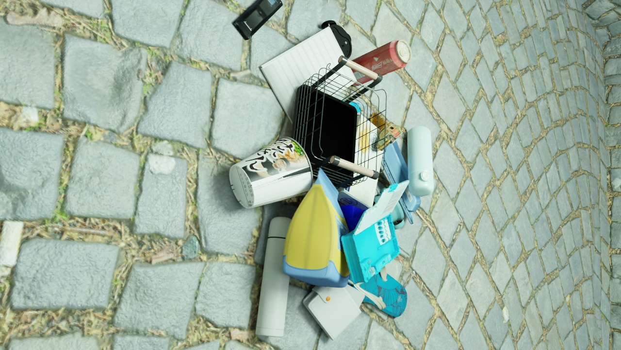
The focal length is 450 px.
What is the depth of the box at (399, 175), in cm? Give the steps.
Edges: (384, 149), (412, 220)
True size across the view ≈ 20.3 cm
Apparent size = √((412 - 384)² + (220 - 149)²) = 76 px
Distance = focal length · true size / apparent size = 450 · 20.3 / 76 = 120.2 cm
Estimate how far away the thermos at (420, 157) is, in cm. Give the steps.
Edges: (418, 125), (421, 197)
True size across the view ≈ 19.2 cm
Apparent size = √((421 - 418)² + (197 - 125)²) = 72 px
Distance = focal length · true size / apparent size = 450 · 19.2 / 72 = 120.0 cm
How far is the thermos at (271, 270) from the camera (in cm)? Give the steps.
Edges: (284, 216), (268, 336)
True size across the view ≈ 23.4 cm
Apparent size = √((284 - 268)² + (336 - 216)²) = 121 px
Distance = focal length · true size / apparent size = 450 · 23.4 / 121 = 87.0 cm
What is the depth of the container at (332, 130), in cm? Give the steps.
Edges: (343, 56), (336, 187)
True size across the view ≈ 27.3 cm
Apparent size = √((343 - 336)² + (187 - 56)²) = 131 px
Distance = focal length · true size / apparent size = 450 · 27.3 / 131 = 93.8 cm
